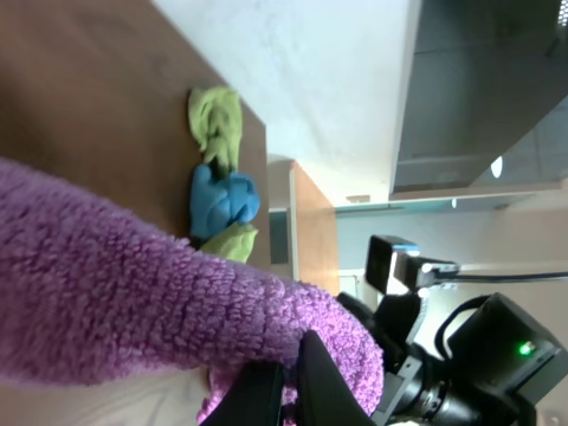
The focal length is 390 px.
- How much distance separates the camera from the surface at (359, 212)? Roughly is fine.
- around 337 cm
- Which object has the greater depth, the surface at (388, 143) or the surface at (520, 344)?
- the surface at (388, 143)
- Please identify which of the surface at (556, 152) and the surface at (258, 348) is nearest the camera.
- the surface at (258, 348)
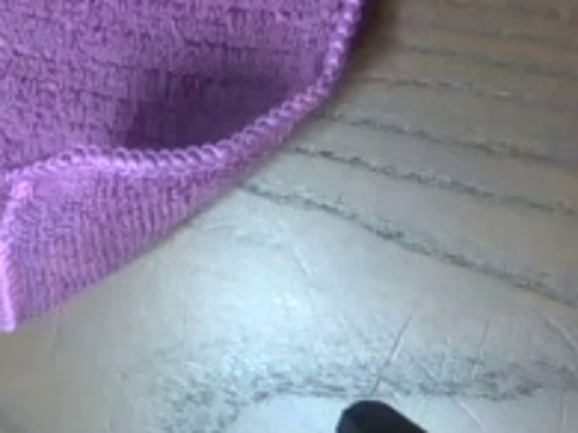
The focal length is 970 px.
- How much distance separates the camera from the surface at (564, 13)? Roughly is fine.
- around 18 cm
